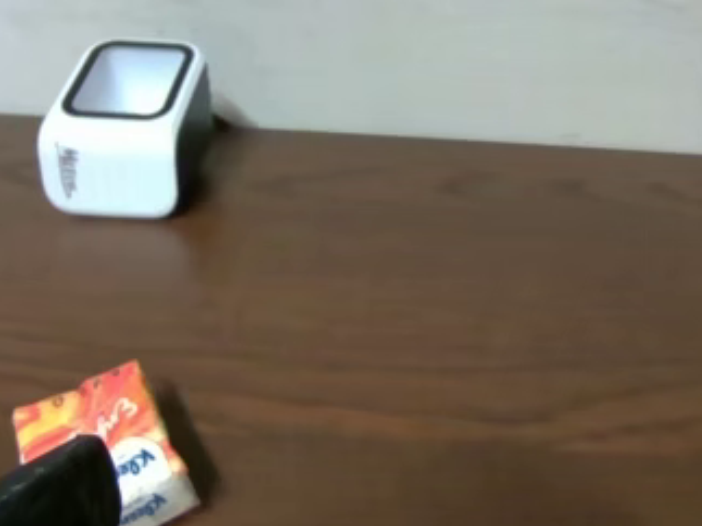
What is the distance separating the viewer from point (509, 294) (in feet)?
1.344

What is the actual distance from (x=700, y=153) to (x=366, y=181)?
0.294 metres

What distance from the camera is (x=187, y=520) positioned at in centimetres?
29.2

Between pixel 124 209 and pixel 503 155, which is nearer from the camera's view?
pixel 124 209

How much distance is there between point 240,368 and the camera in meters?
0.366

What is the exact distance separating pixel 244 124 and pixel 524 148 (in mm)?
242

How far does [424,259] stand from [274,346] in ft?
0.384

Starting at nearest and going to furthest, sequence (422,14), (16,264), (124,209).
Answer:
(16,264), (124,209), (422,14)

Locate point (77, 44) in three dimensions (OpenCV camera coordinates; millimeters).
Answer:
(-219, -179, 608)

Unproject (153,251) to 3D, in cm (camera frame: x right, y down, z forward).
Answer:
(-12.0, -0.8, 46.0)

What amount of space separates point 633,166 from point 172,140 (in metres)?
0.355

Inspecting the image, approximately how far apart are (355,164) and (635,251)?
22.9cm

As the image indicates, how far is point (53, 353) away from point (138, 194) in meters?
0.135

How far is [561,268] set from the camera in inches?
16.93

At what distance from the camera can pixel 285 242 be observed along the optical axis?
46.6cm

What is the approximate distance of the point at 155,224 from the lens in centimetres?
48.9

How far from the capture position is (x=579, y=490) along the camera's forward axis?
0.952ft

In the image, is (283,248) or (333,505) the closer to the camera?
(333,505)

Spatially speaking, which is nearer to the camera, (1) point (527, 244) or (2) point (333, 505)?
(2) point (333, 505)

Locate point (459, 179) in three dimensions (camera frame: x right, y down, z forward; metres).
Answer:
(0.085, -0.065, 0.539)

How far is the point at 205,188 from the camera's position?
531 millimetres

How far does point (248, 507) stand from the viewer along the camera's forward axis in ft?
0.967

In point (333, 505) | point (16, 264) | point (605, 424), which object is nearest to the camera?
point (333, 505)
